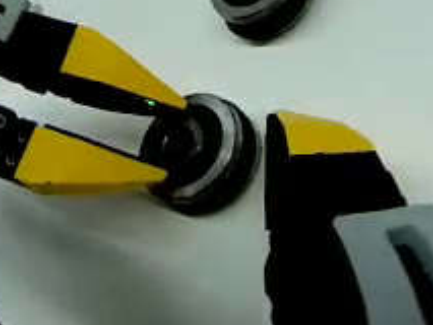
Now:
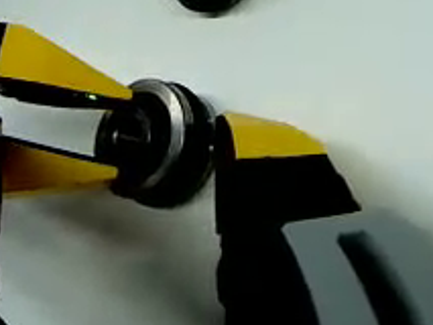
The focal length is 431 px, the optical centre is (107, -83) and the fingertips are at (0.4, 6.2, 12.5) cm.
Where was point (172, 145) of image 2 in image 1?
[221, 155]
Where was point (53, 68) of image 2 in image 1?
[119, 71]
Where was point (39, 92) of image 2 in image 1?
[99, 93]
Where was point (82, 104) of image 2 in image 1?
[135, 110]
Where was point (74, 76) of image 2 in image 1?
[137, 81]
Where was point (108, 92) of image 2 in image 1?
[166, 100]
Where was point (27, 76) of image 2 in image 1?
[94, 75]
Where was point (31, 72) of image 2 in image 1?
[98, 72]
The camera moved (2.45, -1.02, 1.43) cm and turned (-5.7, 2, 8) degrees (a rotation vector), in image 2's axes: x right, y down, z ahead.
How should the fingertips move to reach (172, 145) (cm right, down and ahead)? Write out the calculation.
Same point in image 1: (221, 155)
Lens distortion: too large to triangulate
Depth by eye ≈ 11.3 cm
Right of the camera ≈ 1.9 cm
Down from the camera ≈ 6.7 cm
From the fingertips = (right, down, depth) - fingertips = (1.9, 6.7, 11.3) - (0.4, 6.2, 12.5) = (1.5, 0.5, -1.2) cm
Would closing now pinch that exact spot? yes
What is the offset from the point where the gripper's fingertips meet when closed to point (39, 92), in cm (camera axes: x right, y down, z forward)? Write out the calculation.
Same point in image 1: (99, 93)
Lens distortion: too large to triangulate
Depth by eye ≈ 13.6 cm
Right of the camera ≈ -2.3 cm
Down from the camera ≈ 5.9 cm
From the fingertips = (right, down, depth) - fingertips = (-2.3, 5.9, 13.6) - (0.4, 6.2, 12.5) = (-2.7, -0.3, 1.1) cm
Would closing now pinch that exact spot? maybe
